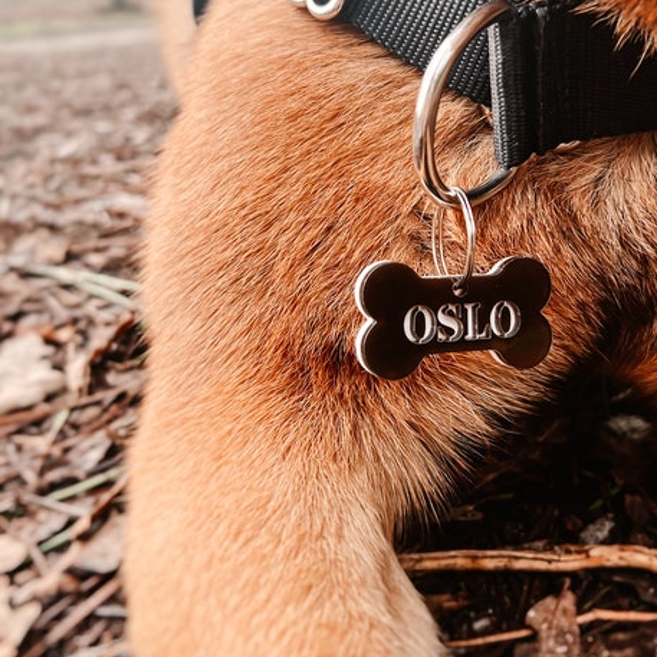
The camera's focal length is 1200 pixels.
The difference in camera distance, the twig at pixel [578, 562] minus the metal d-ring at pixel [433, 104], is 5 centimeters.
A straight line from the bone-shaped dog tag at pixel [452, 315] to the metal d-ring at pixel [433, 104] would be 4 centimeters long.
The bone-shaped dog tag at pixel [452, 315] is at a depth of 25 centimeters.
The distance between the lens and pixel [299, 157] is 27 centimeters.
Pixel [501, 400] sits 27 centimeters from the camera.
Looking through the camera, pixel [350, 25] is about 28 centimeters away.
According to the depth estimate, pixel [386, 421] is 26 centimeters from the camera.
